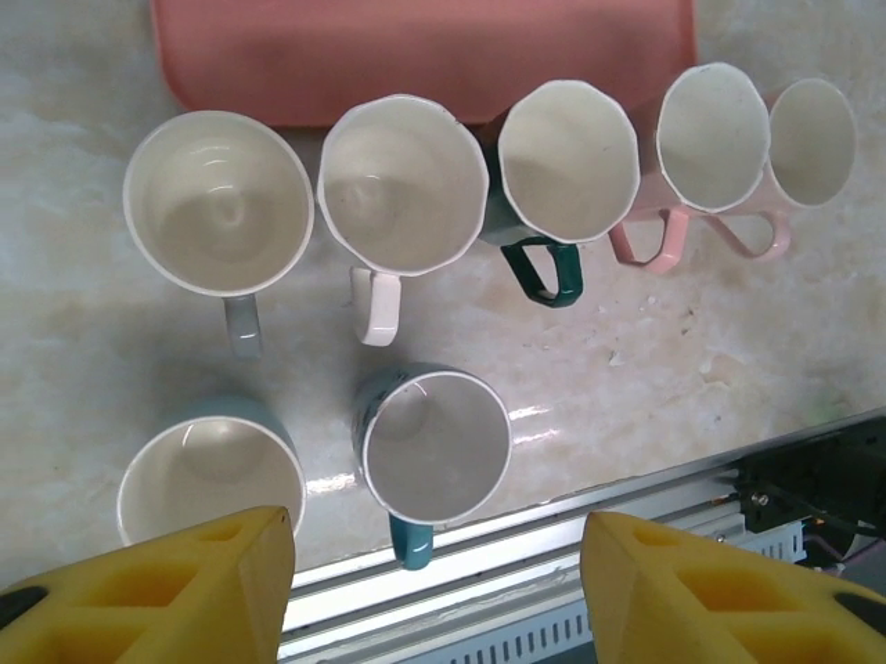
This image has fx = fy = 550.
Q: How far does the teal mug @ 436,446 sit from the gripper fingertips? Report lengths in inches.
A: 10.8
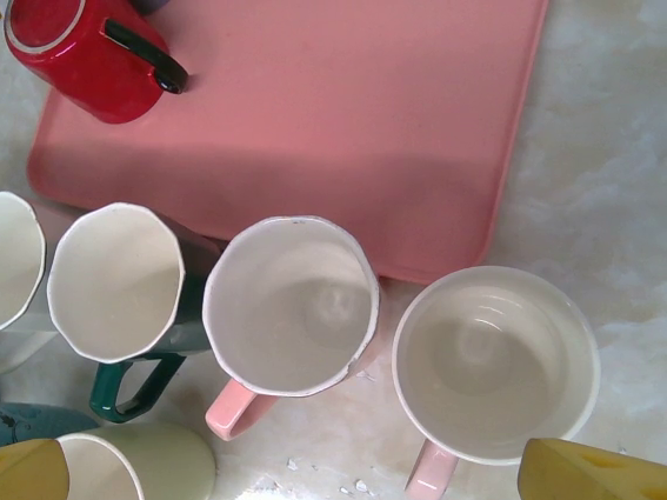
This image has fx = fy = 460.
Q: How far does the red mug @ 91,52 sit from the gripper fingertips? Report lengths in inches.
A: 13.2
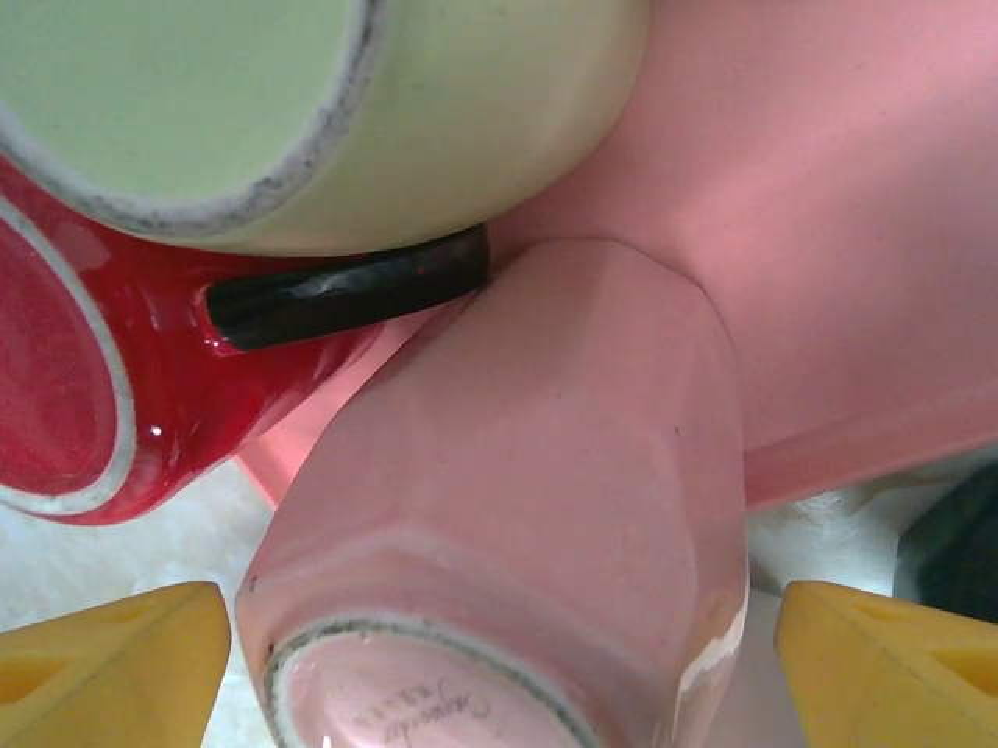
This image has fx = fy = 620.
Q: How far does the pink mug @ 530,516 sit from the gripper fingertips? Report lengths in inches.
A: 1.2
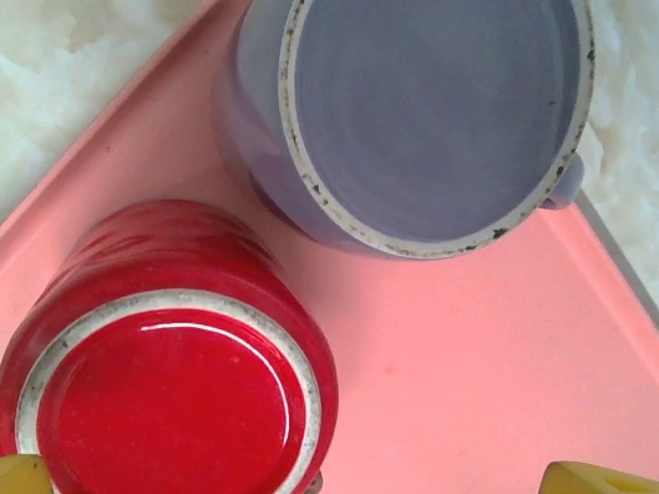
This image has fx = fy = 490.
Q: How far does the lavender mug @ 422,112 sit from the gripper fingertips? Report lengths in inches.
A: 3.1
